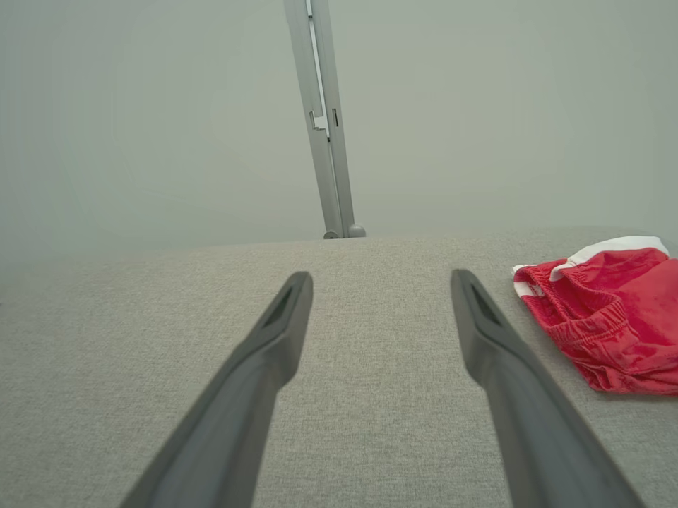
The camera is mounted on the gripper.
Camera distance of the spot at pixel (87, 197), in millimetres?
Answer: roughly 862 millimetres
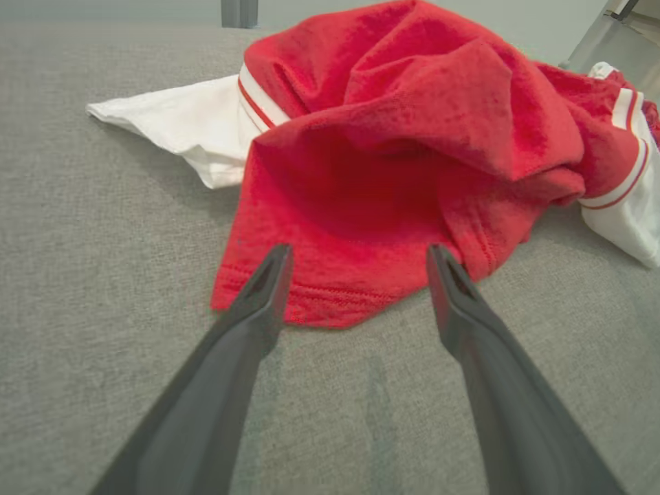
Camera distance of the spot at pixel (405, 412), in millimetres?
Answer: roughly 147 millimetres
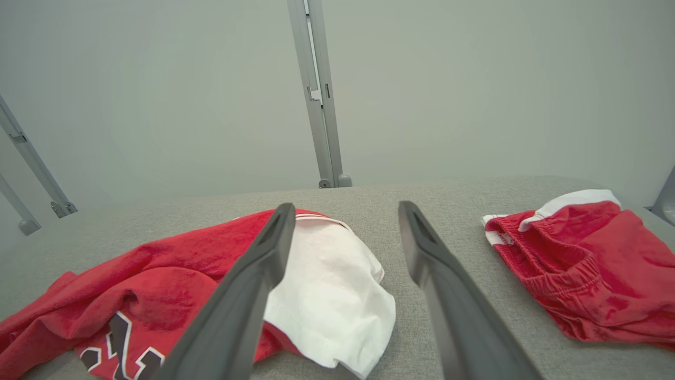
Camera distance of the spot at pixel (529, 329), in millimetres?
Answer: roughly 199 millimetres
